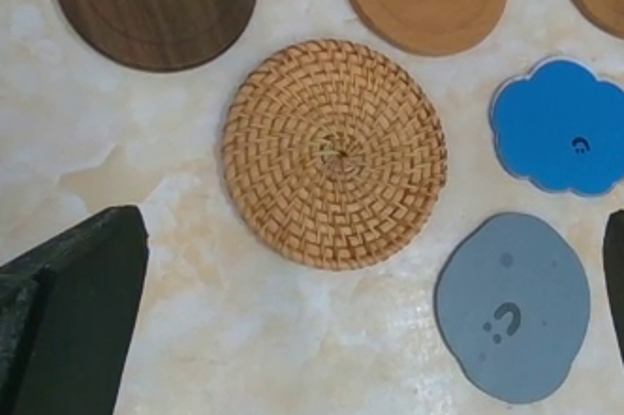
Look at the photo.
In the actual world, the blue flower-shaped coaster @ <562, 117> is how far from the brown coaster @ <335, 128> (cm)? -> 12.6 centimetres.
How wide do my fingers need to spread to hold the brown coaster @ <335, 128> (cm)? -> 10.6 centimetres.
Depth of the brown coaster @ <335, 128> from the viewer (cm)? -> 37.9 centimetres.
Tell me how far into the scene the blue flower-shaped coaster @ <562, 117> sits, measured from the camera. Measure in cm. -> 42.5 centimetres.
